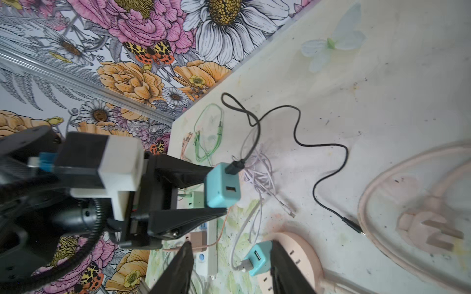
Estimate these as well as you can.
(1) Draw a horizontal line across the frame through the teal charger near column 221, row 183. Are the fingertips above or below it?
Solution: In the frame, the fingertips are below the teal charger near column 221, row 183.
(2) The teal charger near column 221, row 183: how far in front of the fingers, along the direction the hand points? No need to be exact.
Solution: 0.08 m from the fingertips.
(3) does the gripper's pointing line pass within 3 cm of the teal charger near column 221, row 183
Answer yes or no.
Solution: yes
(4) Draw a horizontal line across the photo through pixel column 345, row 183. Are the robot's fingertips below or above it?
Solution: The robot's fingertips appear below pixel column 345, row 183 in the photo.
